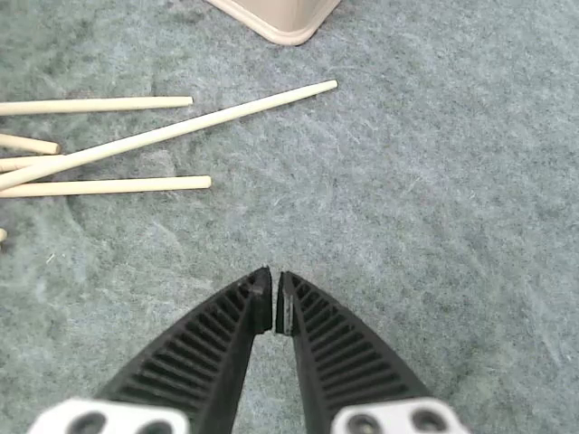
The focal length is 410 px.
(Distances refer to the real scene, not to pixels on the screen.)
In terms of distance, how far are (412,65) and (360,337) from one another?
18.1cm

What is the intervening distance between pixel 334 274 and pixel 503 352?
0.085 meters

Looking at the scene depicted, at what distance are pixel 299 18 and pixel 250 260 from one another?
0.417ft

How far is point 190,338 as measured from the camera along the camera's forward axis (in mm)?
99

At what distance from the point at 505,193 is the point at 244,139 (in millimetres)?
137

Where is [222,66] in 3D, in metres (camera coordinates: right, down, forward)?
(-0.033, -0.077, 0.215)

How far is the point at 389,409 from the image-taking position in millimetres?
75

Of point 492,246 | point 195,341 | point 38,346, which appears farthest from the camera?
point 492,246

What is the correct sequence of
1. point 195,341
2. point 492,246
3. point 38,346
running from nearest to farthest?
point 195,341
point 38,346
point 492,246

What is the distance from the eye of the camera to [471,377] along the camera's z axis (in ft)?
0.601

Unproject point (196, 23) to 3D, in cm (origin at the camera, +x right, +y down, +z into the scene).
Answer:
(-4.8, -10.2, 22.2)

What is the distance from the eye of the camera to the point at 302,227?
19.4 centimetres

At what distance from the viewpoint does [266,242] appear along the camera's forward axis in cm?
18.9

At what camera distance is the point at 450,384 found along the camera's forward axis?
0.181 meters

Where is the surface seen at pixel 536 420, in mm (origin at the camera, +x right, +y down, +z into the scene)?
(111, 92, 181)

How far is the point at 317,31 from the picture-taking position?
0.230 metres

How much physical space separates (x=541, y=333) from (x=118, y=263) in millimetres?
196

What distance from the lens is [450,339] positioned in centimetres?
18.7

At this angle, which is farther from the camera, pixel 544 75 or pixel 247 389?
pixel 544 75

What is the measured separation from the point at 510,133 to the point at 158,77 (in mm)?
189

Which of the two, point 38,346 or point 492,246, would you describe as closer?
point 38,346

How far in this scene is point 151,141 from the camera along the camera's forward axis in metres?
0.193
